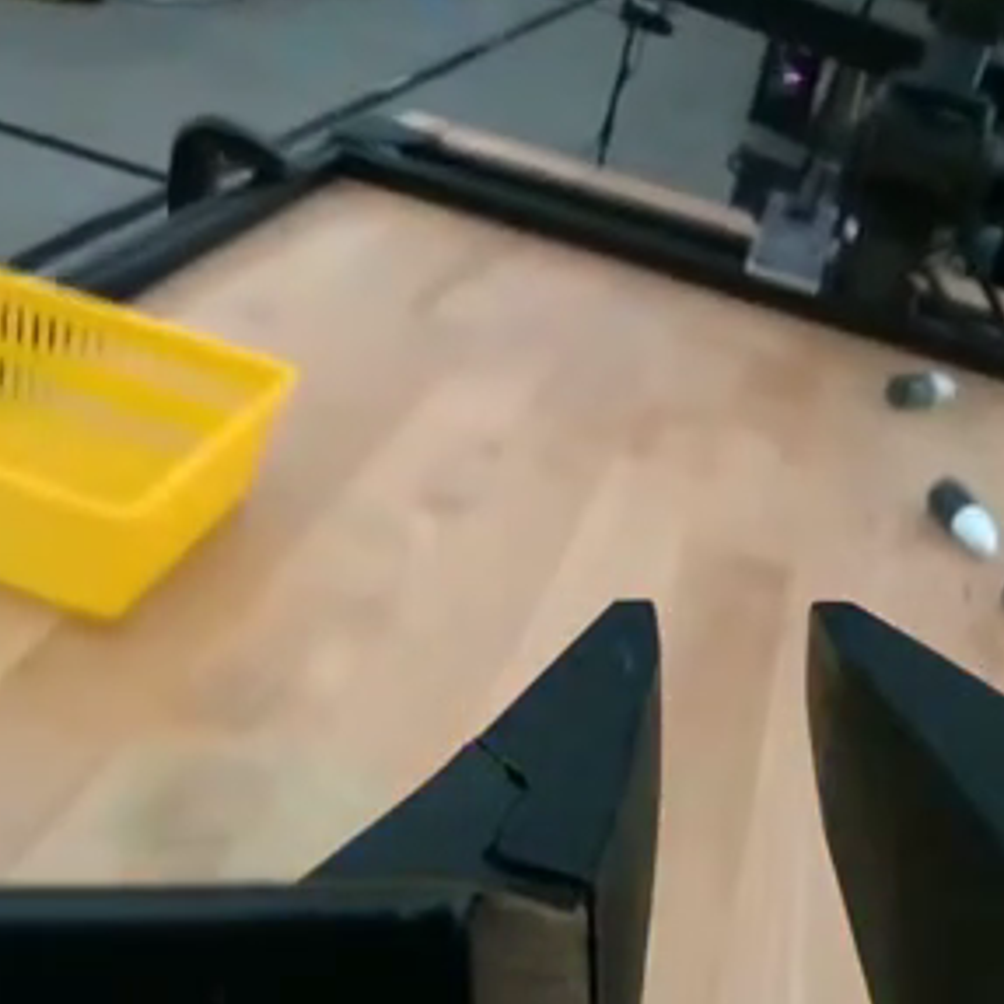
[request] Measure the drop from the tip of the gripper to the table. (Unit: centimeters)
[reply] 21cm
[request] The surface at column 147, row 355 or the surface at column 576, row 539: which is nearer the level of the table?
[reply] the surface at column 576, row 539
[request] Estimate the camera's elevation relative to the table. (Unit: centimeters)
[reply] 28cm
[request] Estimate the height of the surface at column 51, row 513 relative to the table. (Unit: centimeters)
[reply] 5cm
